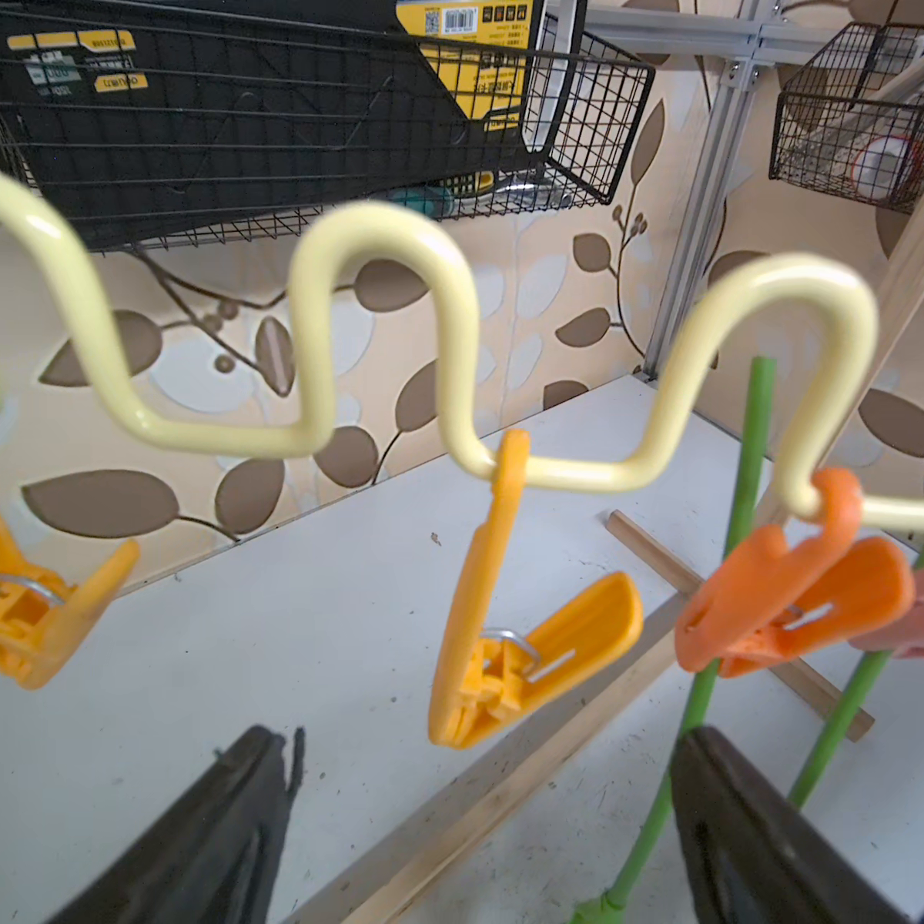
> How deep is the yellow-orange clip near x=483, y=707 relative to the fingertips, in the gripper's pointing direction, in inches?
Close to 0.7 in.
